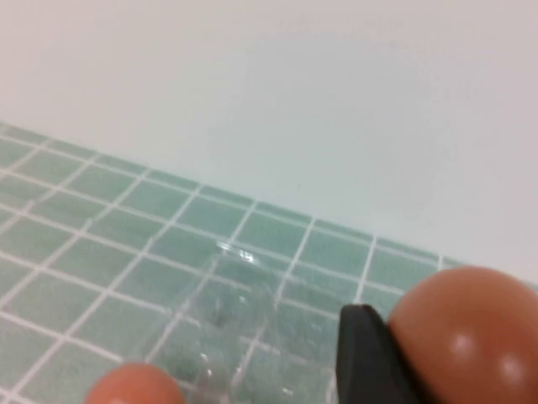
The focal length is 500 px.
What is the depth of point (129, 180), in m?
0.400
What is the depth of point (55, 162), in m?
0.410
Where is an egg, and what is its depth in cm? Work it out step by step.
Pixel: (133, 383)
Endpoints: (96, 383), (176, 383)
Apparent size = 176 - 96 = 80 px
True size ~ 3.1 cm
Depth = focal length * true size / apparent size = 500 * 3.1 / 80 = 19.4 cm
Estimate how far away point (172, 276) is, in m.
0.323
